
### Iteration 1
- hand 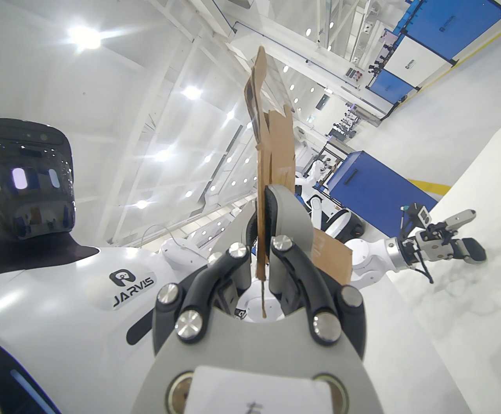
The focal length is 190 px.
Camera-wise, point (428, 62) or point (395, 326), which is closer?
Point (395, 326).
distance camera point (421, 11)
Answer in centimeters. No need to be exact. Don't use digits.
Two hundred seventy-three centimetres.

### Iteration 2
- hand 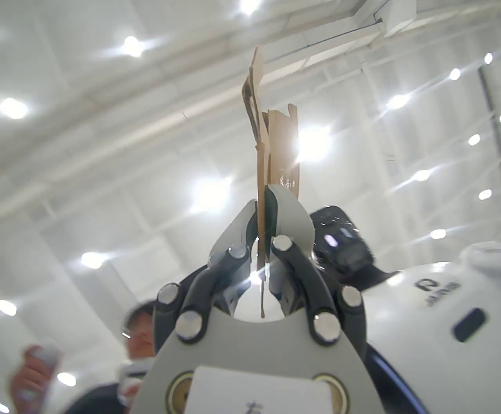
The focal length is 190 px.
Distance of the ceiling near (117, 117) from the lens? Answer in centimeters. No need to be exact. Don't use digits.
Four hundred five centimetres.
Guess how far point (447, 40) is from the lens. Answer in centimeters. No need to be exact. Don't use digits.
Four hundred sixty-one centimetres.
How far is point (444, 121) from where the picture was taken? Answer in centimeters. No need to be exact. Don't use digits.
Four hundred ninety-two centimetres.
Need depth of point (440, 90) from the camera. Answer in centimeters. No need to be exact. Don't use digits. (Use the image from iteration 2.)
Four hundred seventy-seven centimetres.
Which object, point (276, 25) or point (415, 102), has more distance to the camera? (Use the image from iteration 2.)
Point (415, 102).
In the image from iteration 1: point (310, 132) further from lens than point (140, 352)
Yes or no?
Yes.
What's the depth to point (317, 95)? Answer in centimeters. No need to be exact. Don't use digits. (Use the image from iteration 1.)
Six hundred centimetres.
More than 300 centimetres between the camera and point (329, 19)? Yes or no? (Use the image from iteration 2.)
Yes.
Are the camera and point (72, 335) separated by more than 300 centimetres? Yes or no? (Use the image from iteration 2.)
Yes.
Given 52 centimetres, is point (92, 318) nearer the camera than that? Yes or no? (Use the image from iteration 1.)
Yes.
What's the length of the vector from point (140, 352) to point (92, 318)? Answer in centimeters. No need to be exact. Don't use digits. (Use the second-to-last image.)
Eight centimetres.
